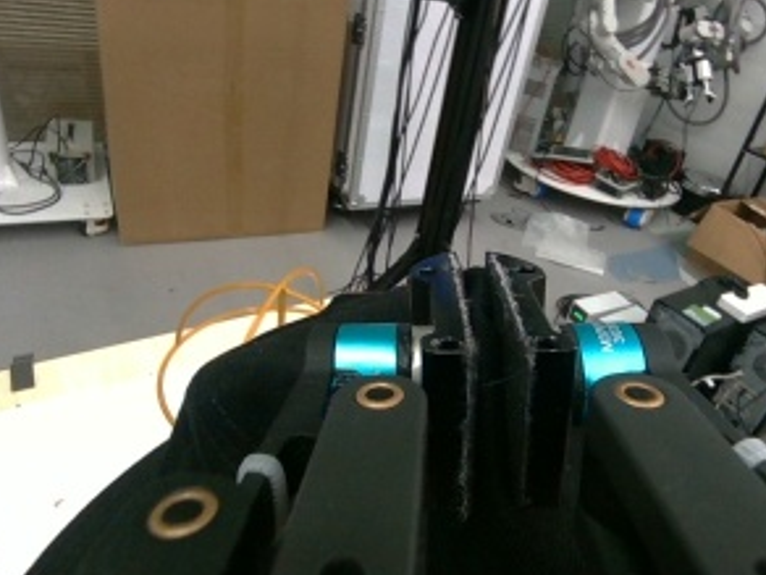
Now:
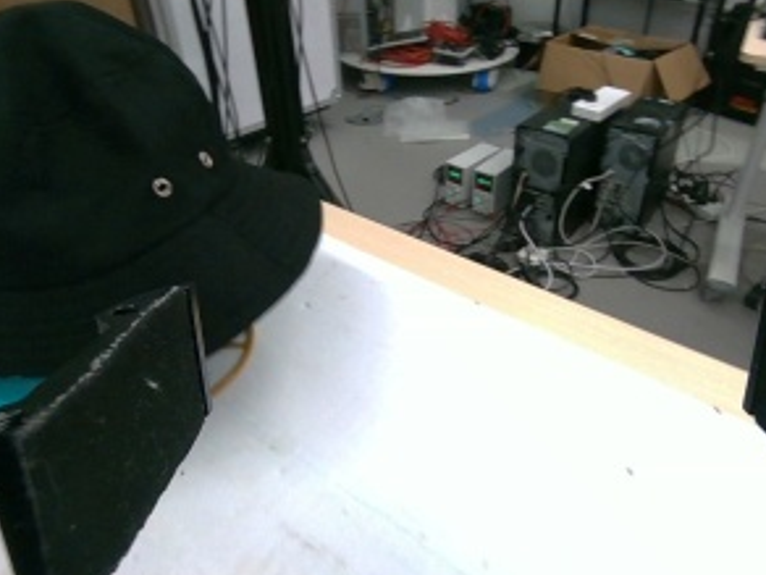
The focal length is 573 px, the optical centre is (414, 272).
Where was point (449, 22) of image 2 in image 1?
[620, 153]
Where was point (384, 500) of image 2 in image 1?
out of view
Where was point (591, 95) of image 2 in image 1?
[743, 291]
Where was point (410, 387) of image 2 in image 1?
out of view
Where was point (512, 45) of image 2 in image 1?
[676, 192]
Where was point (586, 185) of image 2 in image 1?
[709, 380]
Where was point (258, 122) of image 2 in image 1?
[417, 198]
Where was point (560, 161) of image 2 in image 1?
[689, 350]
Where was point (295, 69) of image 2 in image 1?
[463, 186]
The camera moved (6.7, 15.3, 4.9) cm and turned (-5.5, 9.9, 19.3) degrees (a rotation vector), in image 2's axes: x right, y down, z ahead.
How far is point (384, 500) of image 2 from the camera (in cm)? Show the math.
In image 1: out of view, so can't triangulate
Depth by eye ~ 34.7 cm
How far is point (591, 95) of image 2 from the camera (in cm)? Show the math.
In image 1: (743, 291)
Lens distortion: small
Without the rotation = (743, 291) rotated by (5.5, -9.9, -19.3) degrees = (606, 151)
Parallax in y = 151 - 95 = 56 px
Pixels from centre = 151 - 272 = -121 px
Depth = (focal length * move down - pixels from centre * move ahead) / parallax = (573 * 15.3 - (-121) * 4.9) / 56 = (8766.9 - (-592.9)) / 56 = 9359.8 / 56 = 167.1 cm
